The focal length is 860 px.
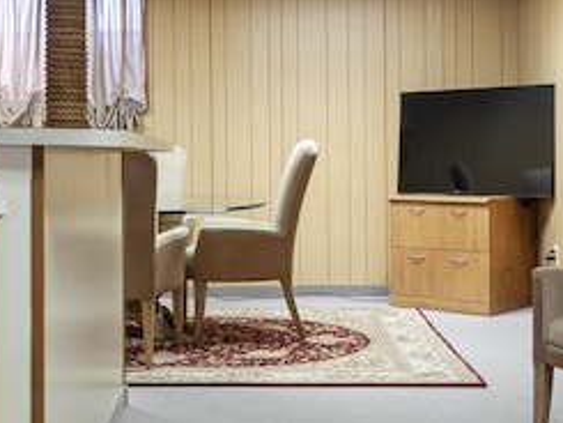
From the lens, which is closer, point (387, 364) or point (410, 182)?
point (387, 364)

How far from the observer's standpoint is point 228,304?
601 centimetres

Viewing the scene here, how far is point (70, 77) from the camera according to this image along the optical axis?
2913 millimetres

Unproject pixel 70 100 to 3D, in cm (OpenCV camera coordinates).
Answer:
(-72, -38, 291)

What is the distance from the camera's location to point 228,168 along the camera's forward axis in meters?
6.56

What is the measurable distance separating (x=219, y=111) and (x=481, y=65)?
2019mm

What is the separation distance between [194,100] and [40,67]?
1186 millimetres

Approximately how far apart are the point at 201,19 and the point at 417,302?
2.62 meters

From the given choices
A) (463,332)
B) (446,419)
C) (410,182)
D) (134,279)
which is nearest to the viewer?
(446,419)

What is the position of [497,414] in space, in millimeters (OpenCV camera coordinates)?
(839, 786, 3448)

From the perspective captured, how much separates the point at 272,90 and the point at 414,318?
2081mm

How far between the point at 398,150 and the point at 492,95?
0.83m

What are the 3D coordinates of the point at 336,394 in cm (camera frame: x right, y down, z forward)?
(23, 77, 373)

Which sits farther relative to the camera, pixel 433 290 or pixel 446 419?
pixel 433 290

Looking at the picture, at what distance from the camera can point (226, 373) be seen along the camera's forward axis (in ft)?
13.3

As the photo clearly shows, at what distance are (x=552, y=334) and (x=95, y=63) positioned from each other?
14.7 ft

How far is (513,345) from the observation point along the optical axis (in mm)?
4726

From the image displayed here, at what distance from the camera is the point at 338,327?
5.19m

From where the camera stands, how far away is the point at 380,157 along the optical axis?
21.6 feet

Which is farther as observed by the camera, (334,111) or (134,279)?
(334,111)

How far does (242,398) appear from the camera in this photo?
366 centimetres

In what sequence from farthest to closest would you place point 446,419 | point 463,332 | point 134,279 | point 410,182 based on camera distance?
point 410,182, point 463,332, point 134,279, point 446,419

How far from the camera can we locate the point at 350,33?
6.49 meters
